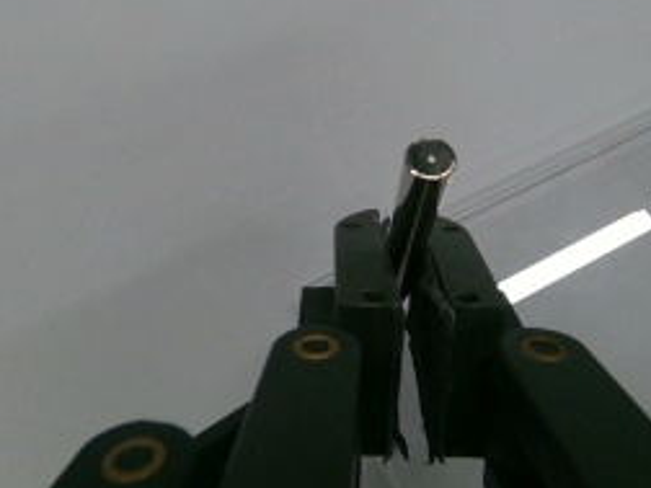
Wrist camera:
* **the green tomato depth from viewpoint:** No green tomato in view.
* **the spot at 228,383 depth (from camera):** 12.5 cm.
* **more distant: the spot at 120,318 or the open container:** Not in this picture.
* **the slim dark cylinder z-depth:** 7.5 cm.
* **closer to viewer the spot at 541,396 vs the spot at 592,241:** The spot at 541,396.
